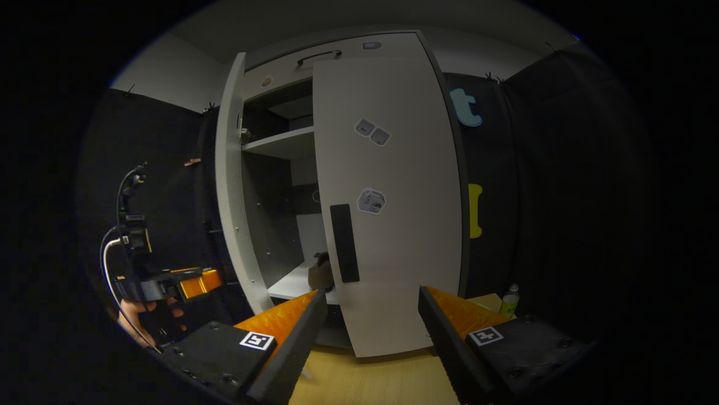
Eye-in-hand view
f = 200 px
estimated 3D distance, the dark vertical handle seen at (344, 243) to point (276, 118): 55.1 cm
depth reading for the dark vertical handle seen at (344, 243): 33.5 cm
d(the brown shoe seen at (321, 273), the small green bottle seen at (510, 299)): 65.9 cm
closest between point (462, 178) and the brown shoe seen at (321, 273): Point (462, 178)
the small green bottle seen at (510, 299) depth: 47.4 cm
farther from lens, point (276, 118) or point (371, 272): Point (276, 118)
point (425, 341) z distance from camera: 37.5 cm
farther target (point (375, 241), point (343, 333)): Point (343, 333)
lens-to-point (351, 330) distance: 36.3 cm
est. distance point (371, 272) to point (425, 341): 29.8 cm
